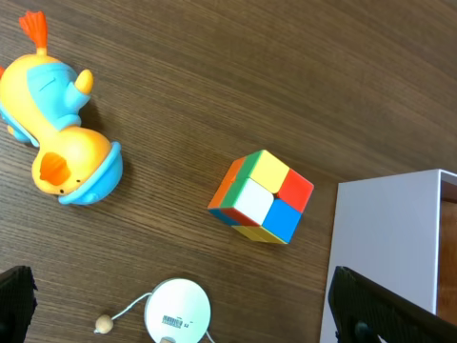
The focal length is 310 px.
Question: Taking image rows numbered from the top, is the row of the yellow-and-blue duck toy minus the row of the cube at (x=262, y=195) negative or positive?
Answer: negative

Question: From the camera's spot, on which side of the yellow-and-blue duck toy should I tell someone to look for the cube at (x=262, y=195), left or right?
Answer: right

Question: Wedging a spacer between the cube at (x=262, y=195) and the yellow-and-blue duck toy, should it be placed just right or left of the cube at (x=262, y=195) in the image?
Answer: left

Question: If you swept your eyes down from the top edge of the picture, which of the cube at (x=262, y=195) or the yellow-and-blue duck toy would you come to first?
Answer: the yellow-and-blue duck toy

